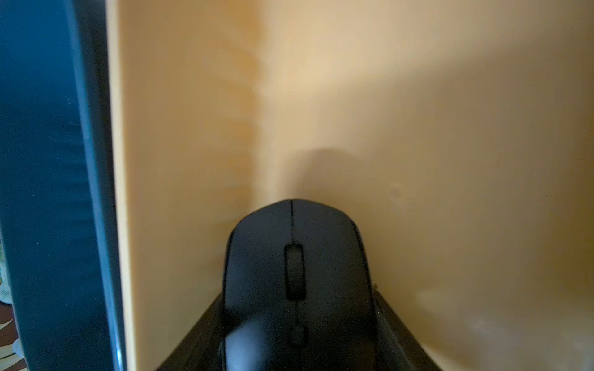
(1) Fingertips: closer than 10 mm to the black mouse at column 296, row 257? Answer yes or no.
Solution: no
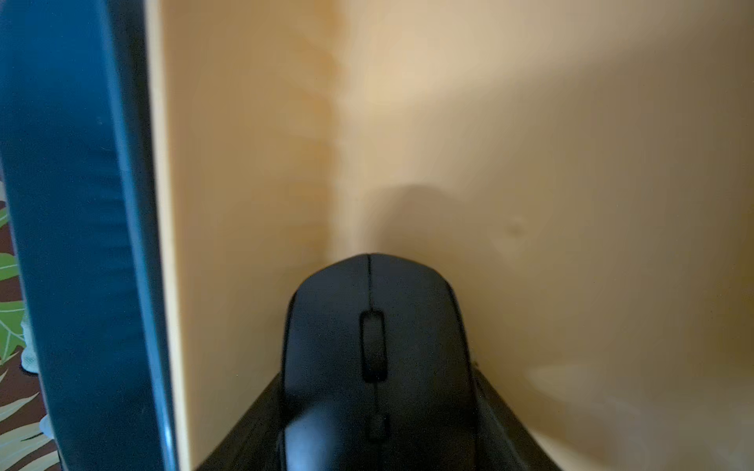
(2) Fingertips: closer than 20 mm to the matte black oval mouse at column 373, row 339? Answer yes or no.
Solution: no
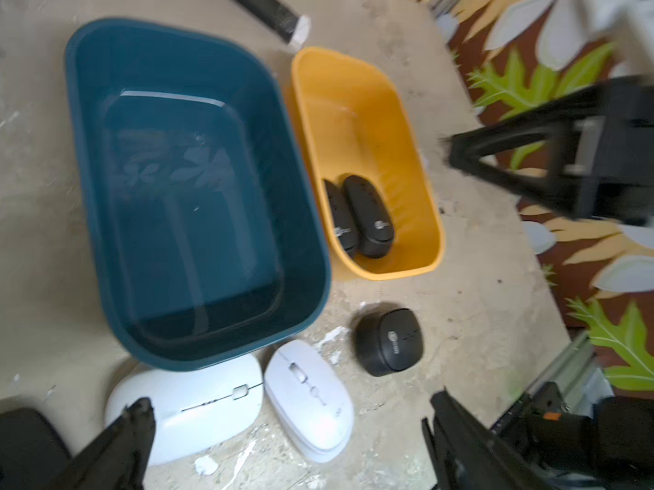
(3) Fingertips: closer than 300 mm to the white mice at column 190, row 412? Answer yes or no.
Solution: yes
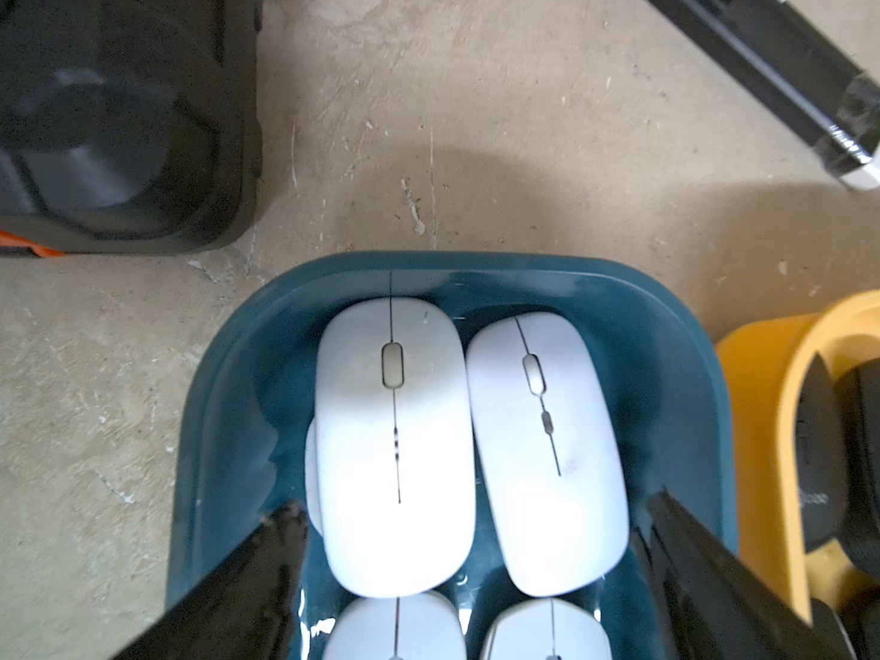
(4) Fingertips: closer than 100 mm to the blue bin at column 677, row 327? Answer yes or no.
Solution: yes
